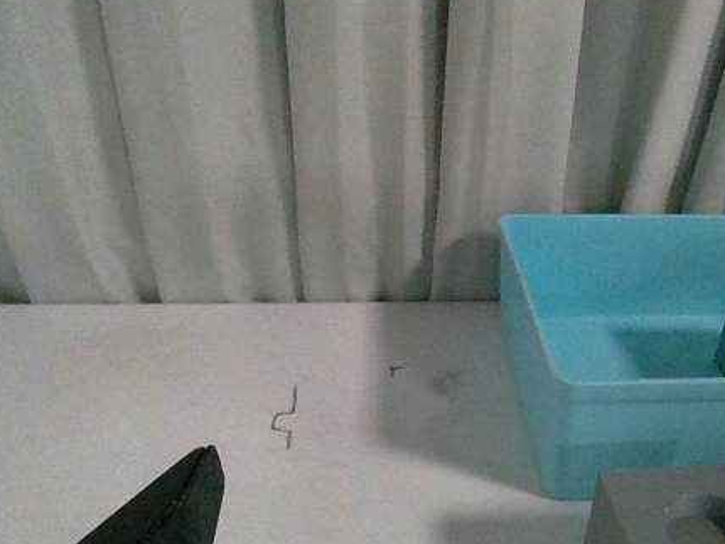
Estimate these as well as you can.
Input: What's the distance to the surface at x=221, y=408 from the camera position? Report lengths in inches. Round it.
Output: 20
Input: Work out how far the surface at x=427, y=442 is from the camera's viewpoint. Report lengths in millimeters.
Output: 474
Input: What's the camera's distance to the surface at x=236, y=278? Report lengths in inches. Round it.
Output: 25
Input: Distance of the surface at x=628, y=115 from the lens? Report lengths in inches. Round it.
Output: 22
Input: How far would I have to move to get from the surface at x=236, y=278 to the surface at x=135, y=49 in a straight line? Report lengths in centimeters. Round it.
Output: 21
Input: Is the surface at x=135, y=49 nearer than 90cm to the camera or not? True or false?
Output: True
